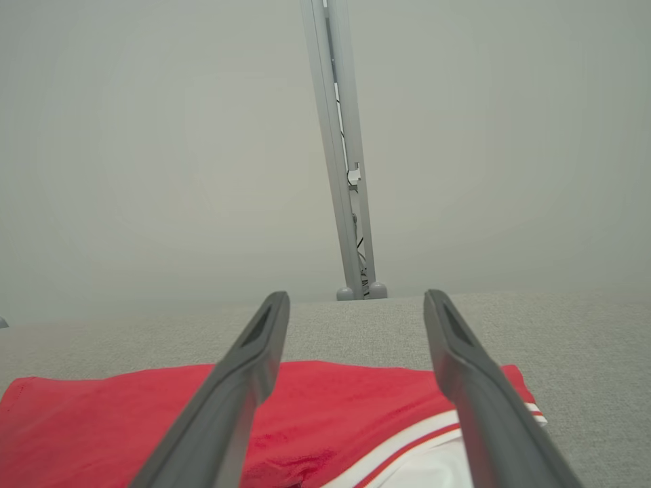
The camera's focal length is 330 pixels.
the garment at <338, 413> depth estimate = 0.218 m
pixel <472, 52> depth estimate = 0.526 m
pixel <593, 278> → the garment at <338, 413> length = 0.660 m
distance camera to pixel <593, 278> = 0.617 m
